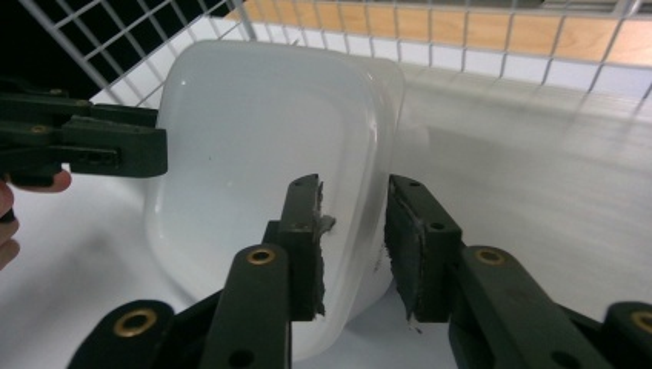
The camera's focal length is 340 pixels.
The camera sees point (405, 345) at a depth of 0.159 m.
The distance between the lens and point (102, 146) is 0.146 m.
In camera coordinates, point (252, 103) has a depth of 0.142 m.
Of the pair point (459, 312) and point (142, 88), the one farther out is point (142, 88).
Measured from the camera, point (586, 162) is 0.171 m away.
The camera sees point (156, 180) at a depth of 0.184 m.
